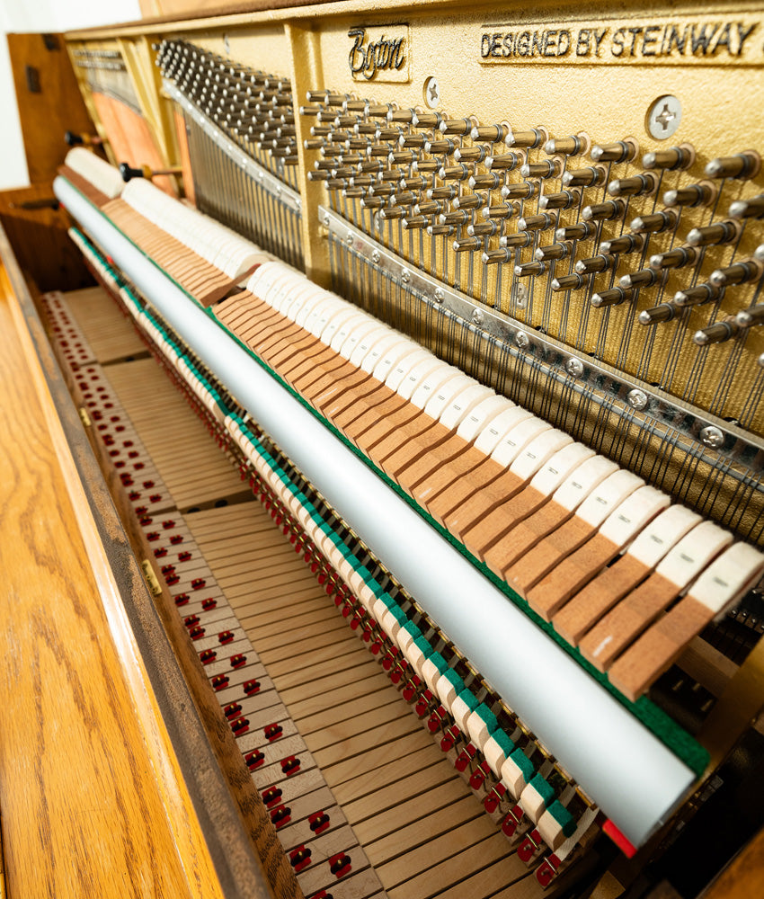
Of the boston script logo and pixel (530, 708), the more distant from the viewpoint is the boston script logo.
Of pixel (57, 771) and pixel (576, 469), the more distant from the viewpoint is pixel (57, 771).
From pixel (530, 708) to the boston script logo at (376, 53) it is 67.7 cm.
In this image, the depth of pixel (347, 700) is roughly 87.4 cm.
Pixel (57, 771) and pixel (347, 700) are 30.8 cm apart.
